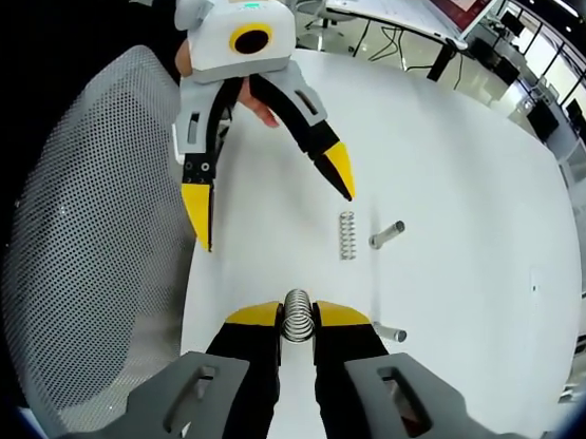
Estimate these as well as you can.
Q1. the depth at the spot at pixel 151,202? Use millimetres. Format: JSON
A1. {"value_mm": 200}

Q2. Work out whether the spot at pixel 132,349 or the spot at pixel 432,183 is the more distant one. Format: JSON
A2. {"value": "spot at pixel 432,183"}

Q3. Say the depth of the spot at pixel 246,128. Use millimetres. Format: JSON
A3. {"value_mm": 289}

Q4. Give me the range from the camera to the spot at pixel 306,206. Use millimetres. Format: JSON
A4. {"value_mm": 253}

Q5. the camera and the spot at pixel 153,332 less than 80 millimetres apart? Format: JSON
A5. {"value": false}

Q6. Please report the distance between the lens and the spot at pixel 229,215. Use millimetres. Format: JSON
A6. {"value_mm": 244}

